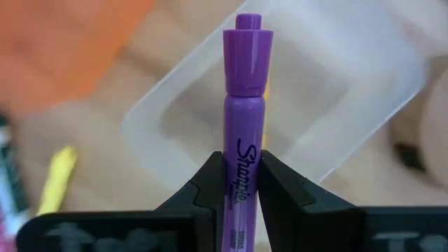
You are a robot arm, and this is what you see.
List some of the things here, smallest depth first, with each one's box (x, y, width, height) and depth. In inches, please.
1. yellow highlighter: [37, 146, 41, 70]; 8.0 in
2. orange object: [0, 0, 153, 115]; 8.1 in
3. clear plastic container: [123, 0, 303, 192]; 8.7 in

